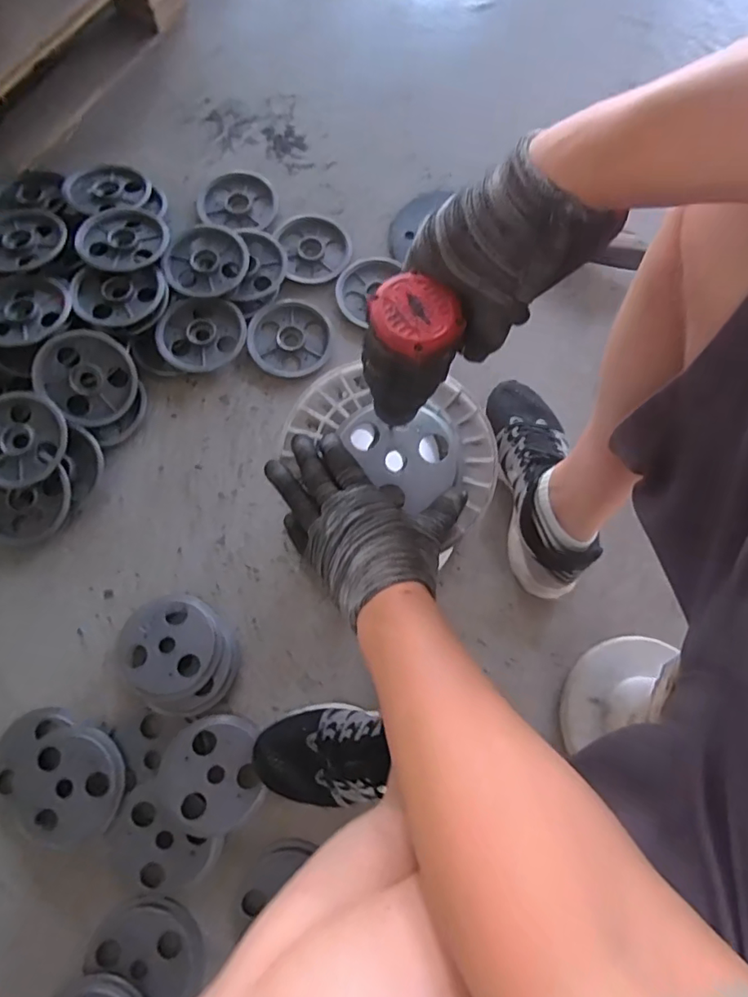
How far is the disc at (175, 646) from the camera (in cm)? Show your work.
Endpoints: (117, 646), (218, 646)
Real size ~ 12.1 cm
Apparent size = 218 - 117 = 101 px
Focal length ~ 530 px
Depth = focal length * real size / apparent size = 530 * 12.1 / 101 = 63.5 cm
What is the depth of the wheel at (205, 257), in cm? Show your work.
Endpoints: (163, 260), (249, 260)
Real size ~ 12.8 cm
Apparent size = 249 - 163 = 86 px
Depth = focal length * real size / apparent size = 530 * 12.8 / 86 = 78.9 cm
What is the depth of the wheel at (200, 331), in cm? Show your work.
Endpoints: (154, 336), (246, 336)
Real size ~ 13.2 cm
Apparent size = 246 - 154 = 92 px
Depth = focal length * real size / apparent size = 530 * 13.2 / 92 = 76.0 cm
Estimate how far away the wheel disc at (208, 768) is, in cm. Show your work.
Endpoints: (208, 716), (208, 838)
Real size ~ 14.0 cm
Apparent size = 838 - 716 = 122 px
Depth = focal length * real size / apparent size = 530 * 14.0 / 122 = 60.8 cm
